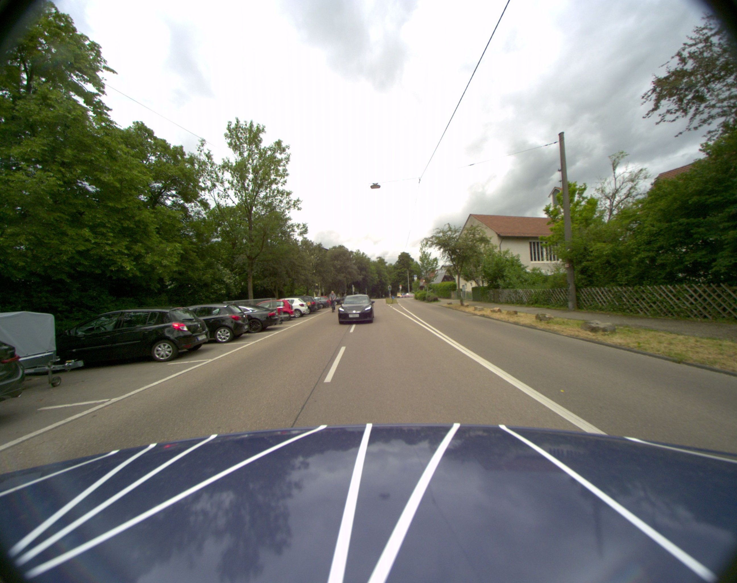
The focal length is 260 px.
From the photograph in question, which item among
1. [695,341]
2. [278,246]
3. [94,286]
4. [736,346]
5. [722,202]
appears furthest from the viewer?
[278,246]

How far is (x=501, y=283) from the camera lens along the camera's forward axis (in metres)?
20.8

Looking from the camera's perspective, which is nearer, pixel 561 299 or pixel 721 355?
pixel 721 355

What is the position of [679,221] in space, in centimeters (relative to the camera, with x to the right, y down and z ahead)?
(977, -229, 815)

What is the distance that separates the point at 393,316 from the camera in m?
17.9

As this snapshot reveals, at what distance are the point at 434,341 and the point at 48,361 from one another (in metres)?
9.52

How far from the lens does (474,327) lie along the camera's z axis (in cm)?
1151

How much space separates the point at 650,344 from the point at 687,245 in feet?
14.6

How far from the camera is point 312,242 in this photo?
3978 cm

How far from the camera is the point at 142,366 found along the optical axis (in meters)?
7.17

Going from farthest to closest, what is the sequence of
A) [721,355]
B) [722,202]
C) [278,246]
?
[278,246] > [722,202] > [721,355]

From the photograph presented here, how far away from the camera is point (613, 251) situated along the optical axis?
410 inches

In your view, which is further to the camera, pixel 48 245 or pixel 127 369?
pixel 48 245

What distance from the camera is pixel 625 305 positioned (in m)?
10.6

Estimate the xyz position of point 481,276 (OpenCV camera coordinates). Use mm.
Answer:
(10299, -1658, 23856)

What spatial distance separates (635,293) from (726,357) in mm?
6235

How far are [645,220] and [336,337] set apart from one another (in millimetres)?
12636

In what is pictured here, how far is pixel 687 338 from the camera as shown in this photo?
22.1 ft

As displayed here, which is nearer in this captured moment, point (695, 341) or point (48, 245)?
point (695, 341)

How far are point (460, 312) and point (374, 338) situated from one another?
423 inches

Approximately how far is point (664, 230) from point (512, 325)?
18.2ft

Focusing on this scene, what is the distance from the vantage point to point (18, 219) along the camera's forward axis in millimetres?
10669

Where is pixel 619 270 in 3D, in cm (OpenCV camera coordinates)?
(1068, -105, 1108)
